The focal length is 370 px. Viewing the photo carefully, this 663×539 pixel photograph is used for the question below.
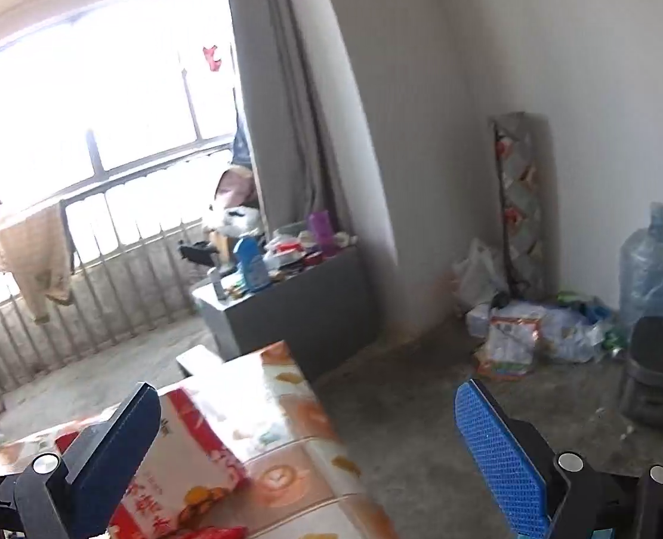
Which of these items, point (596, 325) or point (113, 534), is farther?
point (596, 325)

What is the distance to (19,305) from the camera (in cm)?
175.0

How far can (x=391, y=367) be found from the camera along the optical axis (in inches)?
48.94

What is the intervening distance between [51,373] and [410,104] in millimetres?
2580

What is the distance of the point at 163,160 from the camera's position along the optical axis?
6.950 ft

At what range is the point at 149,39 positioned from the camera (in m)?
1.914

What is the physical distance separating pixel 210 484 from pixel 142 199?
223.2 centimetres

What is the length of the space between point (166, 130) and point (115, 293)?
1.144 meters

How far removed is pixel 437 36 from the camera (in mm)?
1276

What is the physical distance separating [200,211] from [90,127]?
983mm

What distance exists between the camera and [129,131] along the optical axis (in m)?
2.014

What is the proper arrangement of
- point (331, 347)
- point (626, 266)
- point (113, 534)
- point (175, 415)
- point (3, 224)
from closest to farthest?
point (113, 534)
point (175, 415)
point (626, 266)
point (331, 347)
point (3, 224)

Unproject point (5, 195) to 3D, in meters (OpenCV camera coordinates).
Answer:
(-2.101, -0.519, 1.628)

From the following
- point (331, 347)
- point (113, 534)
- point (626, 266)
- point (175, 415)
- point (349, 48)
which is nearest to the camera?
point (113, 534)

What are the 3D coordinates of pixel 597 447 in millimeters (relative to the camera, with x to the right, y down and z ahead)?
(670, 428, 648)

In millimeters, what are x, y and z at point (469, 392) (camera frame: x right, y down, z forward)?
(41, 36, 97)

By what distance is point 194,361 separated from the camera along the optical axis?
48.71 inches

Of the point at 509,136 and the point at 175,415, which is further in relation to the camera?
the point at 509,136

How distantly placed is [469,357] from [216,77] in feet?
7.225

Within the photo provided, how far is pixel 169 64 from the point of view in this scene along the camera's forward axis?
2039 mm

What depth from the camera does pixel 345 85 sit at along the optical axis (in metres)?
1.177

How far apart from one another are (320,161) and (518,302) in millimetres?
971
